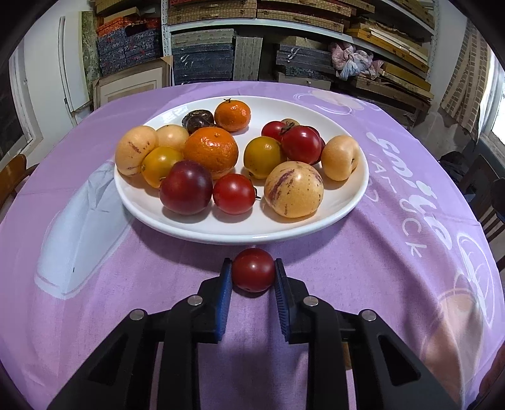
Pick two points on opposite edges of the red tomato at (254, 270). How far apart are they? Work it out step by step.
Physical span ≈ 2.6 cm
Opposite edges: (231, 270), (274, 270)
Span in the image = 274 - 231 = 43 px
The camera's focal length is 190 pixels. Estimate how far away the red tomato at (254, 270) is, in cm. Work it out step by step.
Depth = focal length × physical span / span in the image = 190 × 2.6 / 43 = 11.5 cm
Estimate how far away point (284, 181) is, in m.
0.13
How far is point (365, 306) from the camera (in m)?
0.11
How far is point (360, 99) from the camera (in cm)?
97.9
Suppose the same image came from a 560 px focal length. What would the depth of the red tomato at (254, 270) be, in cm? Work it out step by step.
Depth = focal length × physical span / span in the image = 560 × 2.6 / 43 = 33.9 cm
